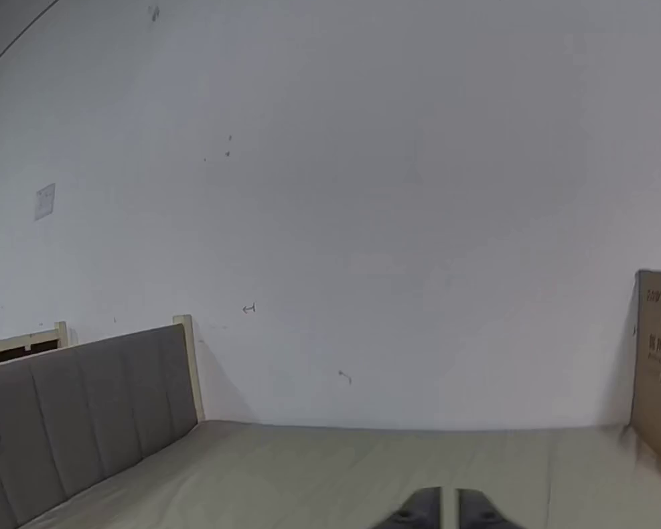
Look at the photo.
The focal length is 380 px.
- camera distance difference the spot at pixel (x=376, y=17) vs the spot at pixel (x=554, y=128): 212mm
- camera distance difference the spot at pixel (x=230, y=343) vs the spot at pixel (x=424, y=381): 229mm
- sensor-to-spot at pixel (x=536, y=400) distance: 967mm
